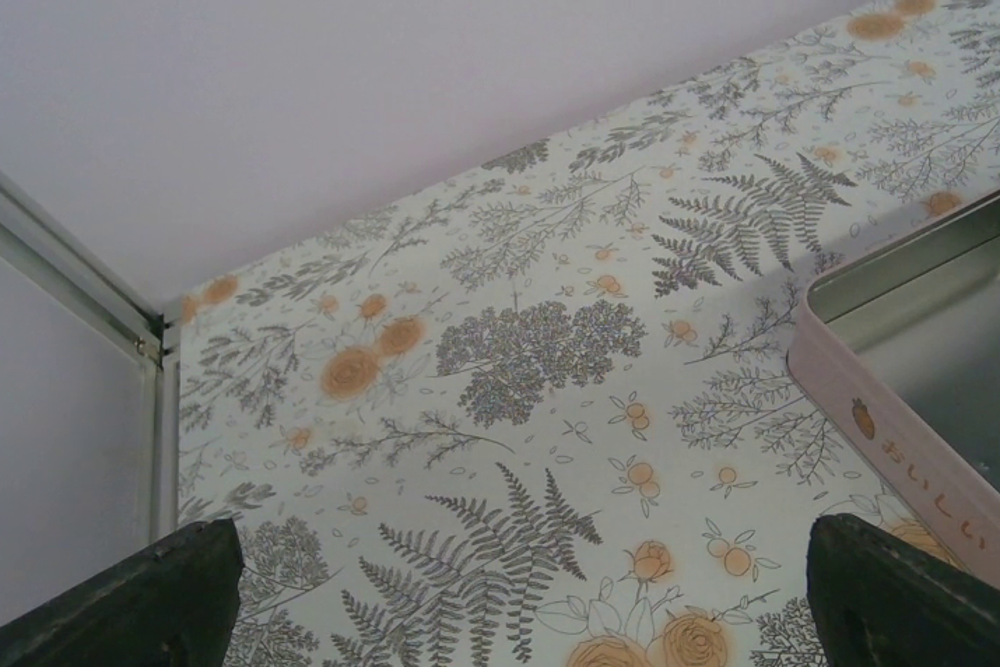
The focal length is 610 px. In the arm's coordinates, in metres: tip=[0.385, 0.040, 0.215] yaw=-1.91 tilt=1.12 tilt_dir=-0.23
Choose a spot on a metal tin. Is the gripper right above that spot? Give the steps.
Metal tin: at (920, 477)
Going straight down, the gripper lands: below the picture
Gap right in the picture ≈ 0.133 m
Gap up in the picture ≈ 0.078 m
Picture right, in the arm's axes = (cos(yaw), sin(yaw)) = (cos(-1.91), sin(-1.91)) = (-0.333, -0.943)
Picture up, in the arm's axes = (-sin(yaw), cos(yaw)) = (0.943, -0.333)
Move = gap right * picture right + gap up * picture up = 0.133 * (-0.333, -0.943) + 0.078 * (0.943, -0.333) = (0.029, -0.151) m
New position = tip + move = (0.385, 0.040) + (0.029, -0.151) = (0.414, -0.111) m
Distance to move = sqrt(0.029^2 + (-0.151)^2) = 0.154 m
Lined up (within 0.02 m)? 0.154 >= 0.02, so no
